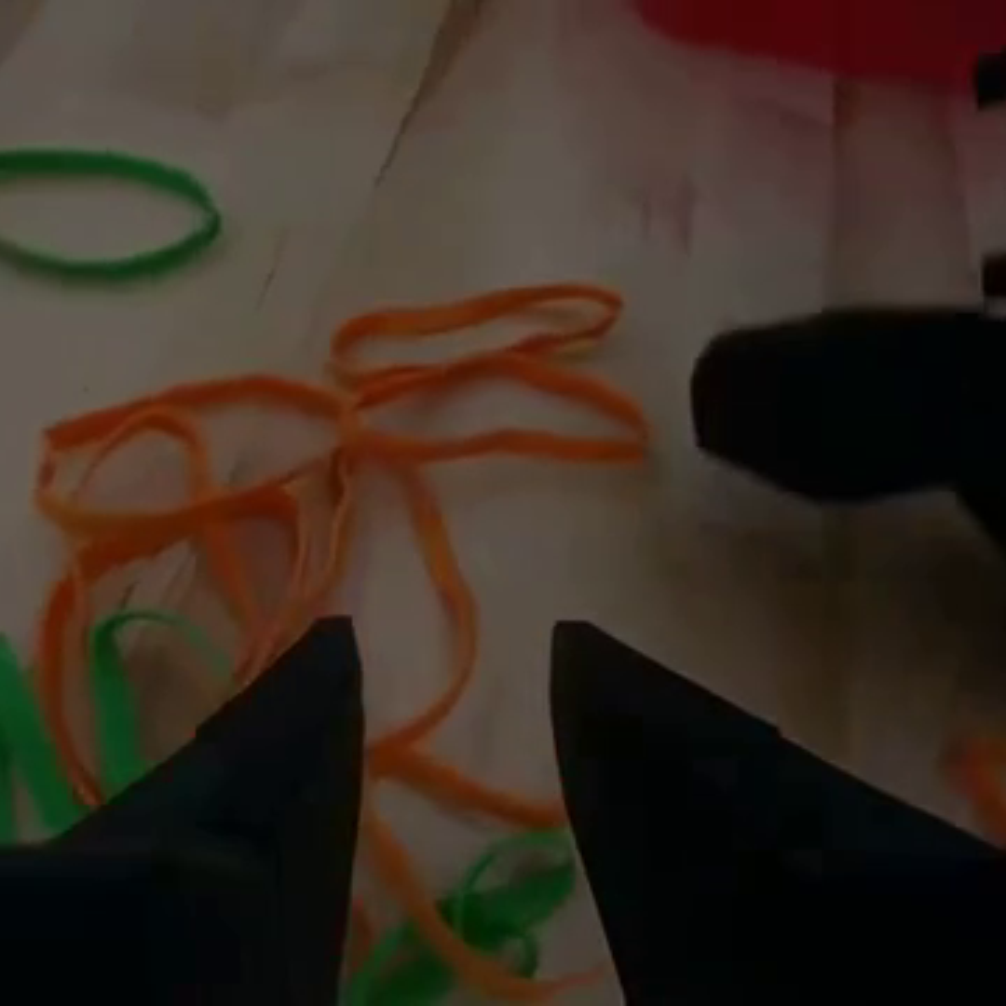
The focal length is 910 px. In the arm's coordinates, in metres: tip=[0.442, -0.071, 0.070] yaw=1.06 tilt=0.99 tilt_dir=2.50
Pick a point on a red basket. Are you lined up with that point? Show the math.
Red basket: pixel (898, 40)
Going straight down, the gripper lands at: (367, 829)
Gap right in the picture ≈ 0.183 m
Gap up in the picture ≈ 0.277 m
Picture right, in the arm's axes = (cos(yaw), sin(yaw)) = (cos(1.06), sin(1.06)) = (0.489, 0.872)
Picture up, in the arm's axes = (-sin(yaw), cos(yaw)) = (-0.872, 0.489)
Move = gap right · picture right + gap up · picture up = 0.183 · (0.489, 0.872) + 0.277 · (-0.872, 0.489) = (-0.152, 0.295) m
New position = tip + move = (0.442, -0.071) + (-0.152, 0.295) = (0.290, 0.224) m
Distance to move = √((-0.152)² + 0.295²) = 0.332 m
Lined up (within 0.02 m)? 0.332 ≥ 0.02, so no
